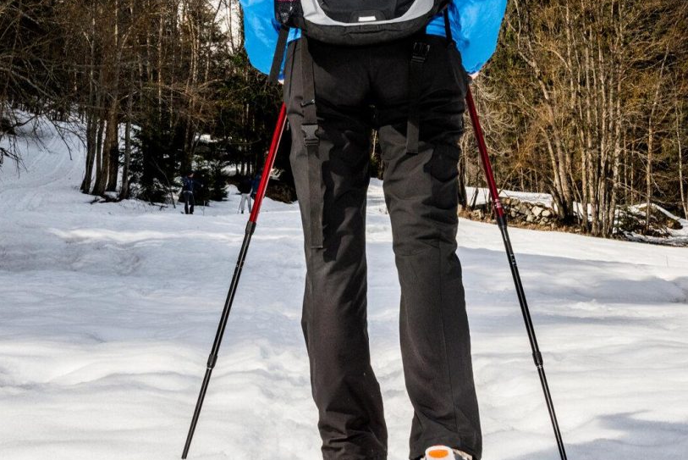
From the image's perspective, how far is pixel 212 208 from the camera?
71.5 ft

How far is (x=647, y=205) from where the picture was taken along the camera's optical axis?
2272 cm

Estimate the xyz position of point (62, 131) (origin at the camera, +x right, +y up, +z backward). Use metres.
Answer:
(-4.35, 1.55, -11.54)

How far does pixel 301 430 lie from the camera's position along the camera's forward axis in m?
3.01

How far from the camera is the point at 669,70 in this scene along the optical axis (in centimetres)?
2282

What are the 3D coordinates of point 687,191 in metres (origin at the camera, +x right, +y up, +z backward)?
(15.32, 1.76, -32.03)

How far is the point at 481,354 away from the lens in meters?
4.31

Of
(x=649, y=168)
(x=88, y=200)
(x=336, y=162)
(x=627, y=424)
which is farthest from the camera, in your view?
(x=649, y=168)

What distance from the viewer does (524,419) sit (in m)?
3.13

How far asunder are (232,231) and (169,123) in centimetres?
1070

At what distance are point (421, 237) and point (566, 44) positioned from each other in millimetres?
18864

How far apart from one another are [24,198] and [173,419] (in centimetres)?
1881

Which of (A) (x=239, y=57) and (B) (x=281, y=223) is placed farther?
(A) (x=239, y=57)

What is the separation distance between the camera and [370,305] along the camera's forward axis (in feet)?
23.9

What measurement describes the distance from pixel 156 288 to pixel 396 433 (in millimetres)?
4887

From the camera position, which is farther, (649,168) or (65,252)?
(649,168)

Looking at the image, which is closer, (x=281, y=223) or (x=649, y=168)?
(x=281, y=223)

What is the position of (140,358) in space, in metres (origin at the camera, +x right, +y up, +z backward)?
(-1.04, -0.66, -3.91)

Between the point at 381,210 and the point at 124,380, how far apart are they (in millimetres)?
15592

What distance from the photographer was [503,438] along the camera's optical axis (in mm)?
2875

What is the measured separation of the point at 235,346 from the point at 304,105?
2891 millimetres

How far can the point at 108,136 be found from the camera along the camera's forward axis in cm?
2071

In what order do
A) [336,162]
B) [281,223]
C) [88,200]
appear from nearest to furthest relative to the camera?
1. [336,162]
2. [281,223]
3. [88,200]
